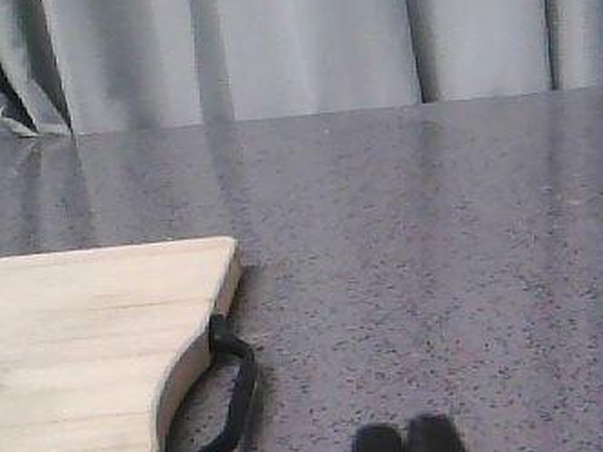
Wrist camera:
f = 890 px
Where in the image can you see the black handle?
(242, 396)
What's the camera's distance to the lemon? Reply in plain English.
I can't tell, because I don't see any lemon.
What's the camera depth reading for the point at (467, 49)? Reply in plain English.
The camera is 73.3 centimetres from the point at (467, 49).
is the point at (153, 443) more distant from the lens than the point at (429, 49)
No
